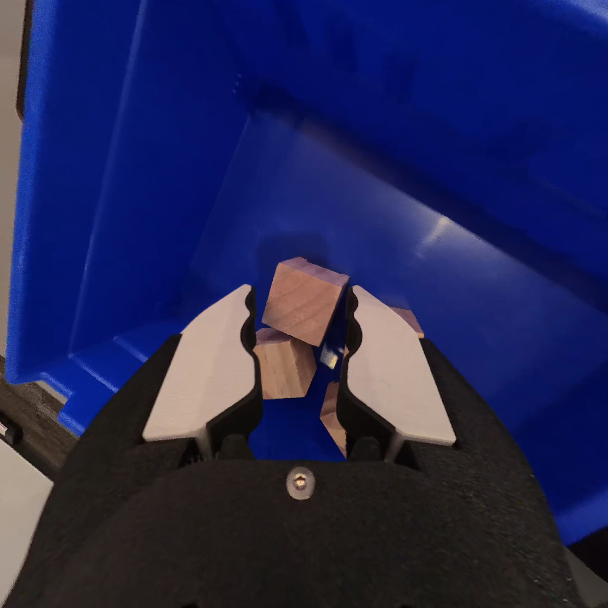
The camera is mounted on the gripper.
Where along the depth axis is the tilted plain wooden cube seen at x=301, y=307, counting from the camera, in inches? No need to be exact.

6 in

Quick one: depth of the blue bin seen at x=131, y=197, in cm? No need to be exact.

13 cm

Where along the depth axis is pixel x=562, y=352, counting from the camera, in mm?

152 mm

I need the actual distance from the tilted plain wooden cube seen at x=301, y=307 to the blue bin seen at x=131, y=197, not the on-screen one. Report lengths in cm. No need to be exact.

10 cm

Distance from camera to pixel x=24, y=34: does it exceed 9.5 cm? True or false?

True

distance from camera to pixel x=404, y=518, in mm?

45 mm

